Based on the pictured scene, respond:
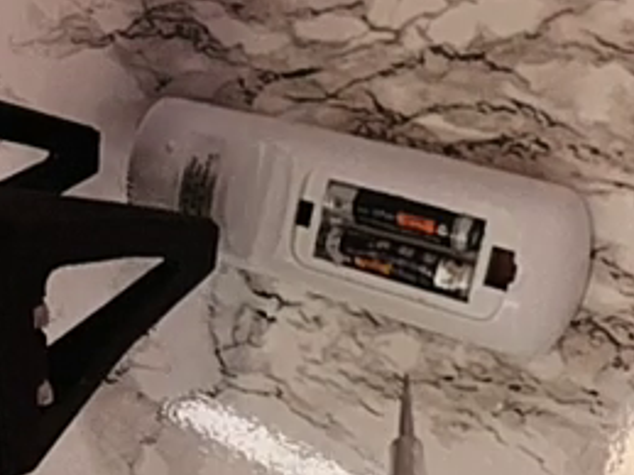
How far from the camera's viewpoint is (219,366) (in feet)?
0.885

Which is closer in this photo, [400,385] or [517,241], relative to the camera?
[517,241]

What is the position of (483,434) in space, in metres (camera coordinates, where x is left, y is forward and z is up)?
(-0.046, 0.228, -0.055)

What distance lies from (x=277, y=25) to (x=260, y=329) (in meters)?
0.094

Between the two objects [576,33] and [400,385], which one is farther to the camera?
[400,385]

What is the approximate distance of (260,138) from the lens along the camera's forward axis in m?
0.237

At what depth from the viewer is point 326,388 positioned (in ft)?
0.825

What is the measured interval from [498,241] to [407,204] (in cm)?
2.6

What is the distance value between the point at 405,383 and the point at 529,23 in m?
0.107

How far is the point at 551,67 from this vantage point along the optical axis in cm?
21.5

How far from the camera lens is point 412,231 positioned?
21.5cm

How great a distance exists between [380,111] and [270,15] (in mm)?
49

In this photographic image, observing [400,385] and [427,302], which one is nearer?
[427,302]

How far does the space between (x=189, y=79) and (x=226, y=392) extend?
0.102m

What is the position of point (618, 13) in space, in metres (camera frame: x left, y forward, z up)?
(-0.078, 0.206, 0.059)

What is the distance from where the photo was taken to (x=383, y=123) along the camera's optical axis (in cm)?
23.9

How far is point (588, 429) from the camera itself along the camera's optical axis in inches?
8.41

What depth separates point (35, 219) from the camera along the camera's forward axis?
0.166m

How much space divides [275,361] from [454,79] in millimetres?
101

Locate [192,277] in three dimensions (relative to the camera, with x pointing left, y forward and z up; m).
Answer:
(0.033, 0.219, -0.010)

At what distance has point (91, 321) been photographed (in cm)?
20.5
